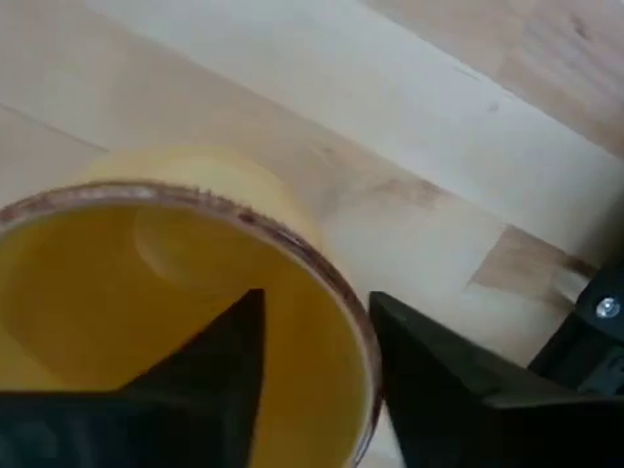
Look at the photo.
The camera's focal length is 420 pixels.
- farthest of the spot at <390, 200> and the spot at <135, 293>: The spot at <390, 200>.
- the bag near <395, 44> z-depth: No bag in this image.
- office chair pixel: Can't see any office chair.
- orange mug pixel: <138, 306>
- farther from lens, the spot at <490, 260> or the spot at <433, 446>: The spot at <490, 260>.
